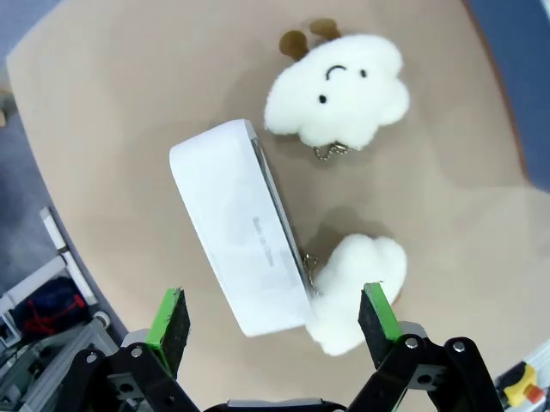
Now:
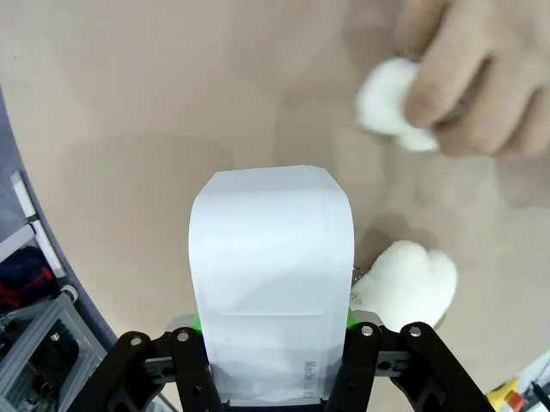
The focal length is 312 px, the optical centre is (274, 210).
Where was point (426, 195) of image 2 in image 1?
[370, 188]
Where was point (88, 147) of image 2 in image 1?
[98, 174]
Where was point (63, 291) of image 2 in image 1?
[95, 317]
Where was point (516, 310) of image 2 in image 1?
[498, 293]
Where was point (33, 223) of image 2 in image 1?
[64, 254]
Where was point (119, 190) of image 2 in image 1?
[123, 205]
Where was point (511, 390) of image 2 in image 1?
[530, 384]
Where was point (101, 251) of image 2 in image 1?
[113, 253]
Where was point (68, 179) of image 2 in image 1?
[85, 200]
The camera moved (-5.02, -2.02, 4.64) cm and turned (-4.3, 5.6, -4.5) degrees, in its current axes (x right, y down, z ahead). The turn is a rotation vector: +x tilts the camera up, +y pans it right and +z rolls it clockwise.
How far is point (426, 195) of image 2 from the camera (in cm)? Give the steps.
In image 1: (370, 188)
Lens distortion: too large to triangulate
Depth by eye ~ 19.5 cm
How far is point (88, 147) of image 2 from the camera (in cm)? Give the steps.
In image 1: (98, 174)
Lens distortion: too large to triangulate
Depth by eye ~ 17.0 cm
